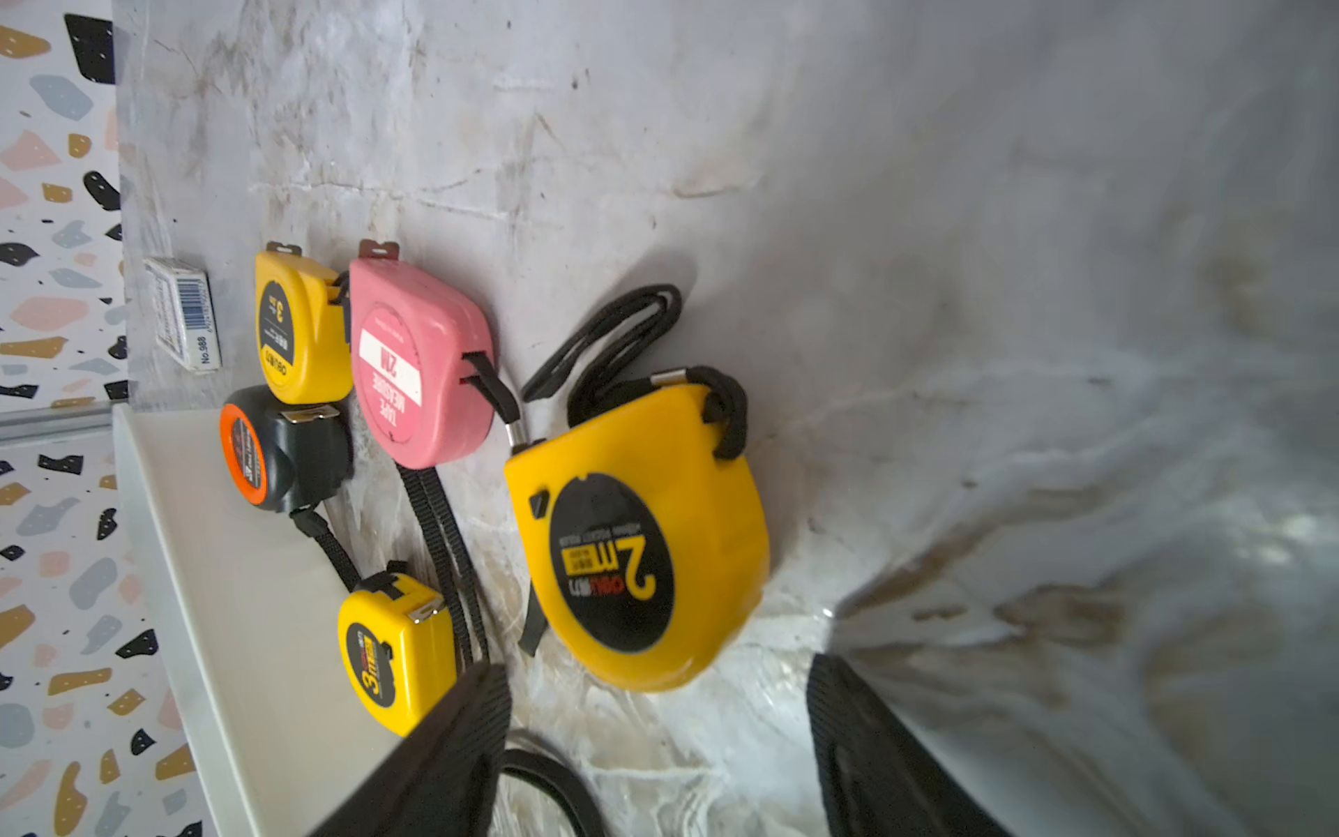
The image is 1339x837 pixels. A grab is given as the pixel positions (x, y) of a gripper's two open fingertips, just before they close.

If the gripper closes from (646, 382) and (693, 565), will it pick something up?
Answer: No

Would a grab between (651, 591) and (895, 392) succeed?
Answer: No

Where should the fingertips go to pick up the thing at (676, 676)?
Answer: [[559, 318], [761, 662]]

